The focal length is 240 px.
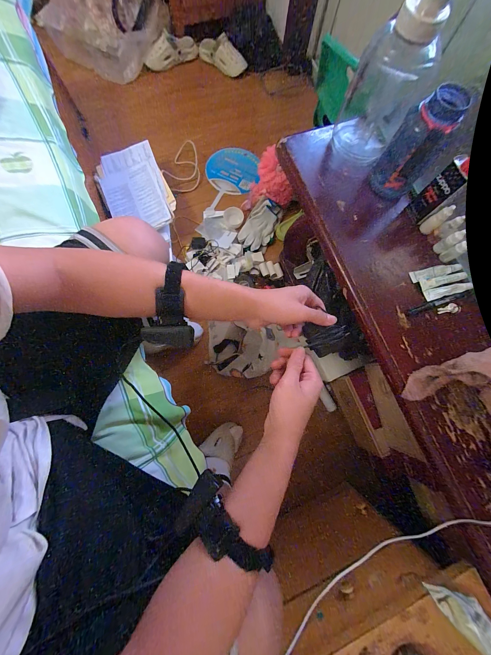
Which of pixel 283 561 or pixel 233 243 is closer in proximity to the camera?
pixel 283 561

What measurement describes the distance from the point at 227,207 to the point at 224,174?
185mm

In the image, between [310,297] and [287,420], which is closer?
[287,420]

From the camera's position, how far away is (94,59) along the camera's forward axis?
1164 mm

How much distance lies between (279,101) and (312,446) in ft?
5.343

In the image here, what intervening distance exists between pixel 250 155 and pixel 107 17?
83.5 centimetres

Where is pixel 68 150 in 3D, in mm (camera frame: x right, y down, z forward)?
(-503, -503, 672)

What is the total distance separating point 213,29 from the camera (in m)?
1.188

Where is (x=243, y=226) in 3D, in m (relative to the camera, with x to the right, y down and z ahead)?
(-0.011, -0.433, 1.025)

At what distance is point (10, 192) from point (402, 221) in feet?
2.950

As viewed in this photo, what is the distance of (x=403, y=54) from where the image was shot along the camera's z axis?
38.8cm

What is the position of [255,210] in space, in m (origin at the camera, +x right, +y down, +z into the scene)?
(0.043, -0.498, 1.009)

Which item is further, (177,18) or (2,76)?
(177,18)

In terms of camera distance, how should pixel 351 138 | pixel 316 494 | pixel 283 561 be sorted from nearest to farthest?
pixel 351 138
pixel 283 561
pixel 316 494

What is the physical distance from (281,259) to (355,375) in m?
0.513

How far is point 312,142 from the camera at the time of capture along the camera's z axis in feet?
1.807

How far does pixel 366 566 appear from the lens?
481 millimetres

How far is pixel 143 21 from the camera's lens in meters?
1.188

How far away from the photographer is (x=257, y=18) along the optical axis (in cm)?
105.6

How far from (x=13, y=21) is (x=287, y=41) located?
3.521 ft

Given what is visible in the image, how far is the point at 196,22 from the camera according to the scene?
1.156m

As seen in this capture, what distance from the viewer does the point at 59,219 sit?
55.7 cm

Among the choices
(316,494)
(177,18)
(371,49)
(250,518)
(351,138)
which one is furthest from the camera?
(177,18)
